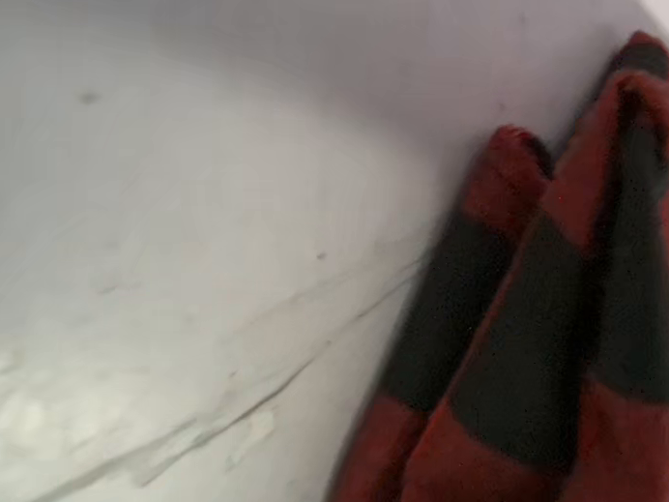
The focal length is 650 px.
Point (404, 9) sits 97 millimetres from the camera.
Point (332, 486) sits 131 millimetres from the camera.
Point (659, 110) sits 104 millimetres from the camera.
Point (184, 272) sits 89 millimetres from the camera.
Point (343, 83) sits 95 millimetres from the camera.
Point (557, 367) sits 105 millimetres from the camera.
